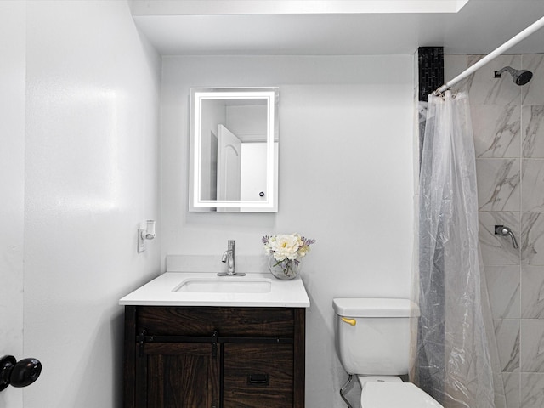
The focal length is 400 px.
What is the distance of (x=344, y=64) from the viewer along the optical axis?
223cm

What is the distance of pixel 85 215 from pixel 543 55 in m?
2.43

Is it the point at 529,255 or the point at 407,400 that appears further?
the point at 529,255

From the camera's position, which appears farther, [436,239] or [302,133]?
[302,133]

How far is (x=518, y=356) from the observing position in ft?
7.10

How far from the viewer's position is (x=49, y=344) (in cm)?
114

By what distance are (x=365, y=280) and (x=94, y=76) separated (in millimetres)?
1649

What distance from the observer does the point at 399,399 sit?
5.53 ft

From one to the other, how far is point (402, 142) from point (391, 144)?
6 cm

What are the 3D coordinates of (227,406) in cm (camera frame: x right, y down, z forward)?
(-18, 81, 160)

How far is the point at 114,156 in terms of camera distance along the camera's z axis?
1.59m

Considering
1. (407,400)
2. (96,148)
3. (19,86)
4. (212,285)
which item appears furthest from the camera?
(212,285)

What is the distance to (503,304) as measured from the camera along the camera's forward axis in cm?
218

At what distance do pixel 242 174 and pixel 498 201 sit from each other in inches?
55.1

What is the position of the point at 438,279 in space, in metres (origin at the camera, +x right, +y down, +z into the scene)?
(0.77, 0.35, 1.85)

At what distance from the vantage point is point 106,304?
1.54m

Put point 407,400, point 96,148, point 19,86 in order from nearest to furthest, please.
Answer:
point 19,86 < point 96,148 < point 407,400

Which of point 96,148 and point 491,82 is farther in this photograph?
point 491,82

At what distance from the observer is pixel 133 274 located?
181 cm

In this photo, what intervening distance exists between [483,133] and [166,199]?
70.4 inches

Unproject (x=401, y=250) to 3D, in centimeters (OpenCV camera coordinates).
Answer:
(72, 26, 221)

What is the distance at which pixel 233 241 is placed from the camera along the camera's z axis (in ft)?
7.13

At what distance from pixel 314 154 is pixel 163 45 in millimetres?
994
